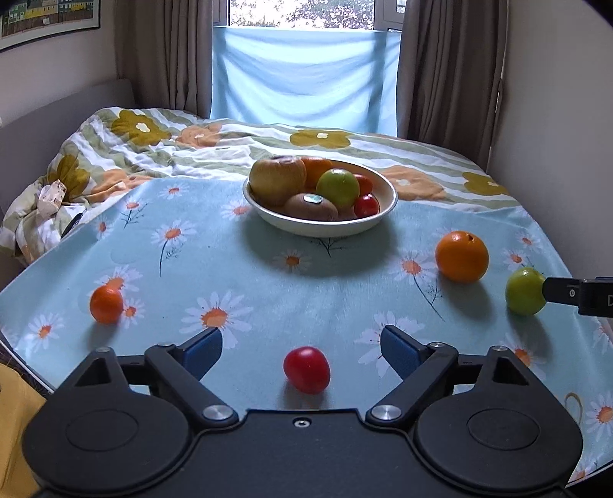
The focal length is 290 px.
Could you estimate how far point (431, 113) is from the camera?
1258 millimetres

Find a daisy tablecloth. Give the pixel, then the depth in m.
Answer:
[238,268], 0.290 m

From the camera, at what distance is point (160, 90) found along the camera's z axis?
52.36 inches

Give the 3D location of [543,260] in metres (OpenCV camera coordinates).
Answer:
(0.358, -0.008, 0.310)

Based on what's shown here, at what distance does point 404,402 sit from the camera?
2.58 inches

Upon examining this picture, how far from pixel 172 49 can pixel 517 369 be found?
1.86 m

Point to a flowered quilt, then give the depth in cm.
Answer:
(268,146), 108.9 cm

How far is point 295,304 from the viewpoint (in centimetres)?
25.6

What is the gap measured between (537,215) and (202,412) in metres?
1.26

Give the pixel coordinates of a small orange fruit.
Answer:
[106,305]

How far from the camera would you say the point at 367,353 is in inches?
8.56

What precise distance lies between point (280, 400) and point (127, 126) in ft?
4.52

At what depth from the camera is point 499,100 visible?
1001mm

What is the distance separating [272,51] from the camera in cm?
130.2

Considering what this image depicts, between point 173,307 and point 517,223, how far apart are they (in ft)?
1.74

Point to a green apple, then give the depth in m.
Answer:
[525, 291], 0.222 m

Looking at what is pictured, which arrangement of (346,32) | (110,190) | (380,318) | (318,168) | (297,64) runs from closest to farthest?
(380,318) < (318,168) < (110,190) < (346,32) < (297,64)

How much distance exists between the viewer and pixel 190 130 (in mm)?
1260

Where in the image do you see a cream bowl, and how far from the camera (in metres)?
(345, 227), 0.297 metres

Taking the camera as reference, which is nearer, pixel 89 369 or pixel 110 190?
pixel 89 369

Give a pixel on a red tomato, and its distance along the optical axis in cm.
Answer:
[307, 370], 18.2 cm

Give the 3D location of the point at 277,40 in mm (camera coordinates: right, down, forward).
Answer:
(-142, -1292, 1253)

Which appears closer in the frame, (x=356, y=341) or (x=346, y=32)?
(x=356, y=341)
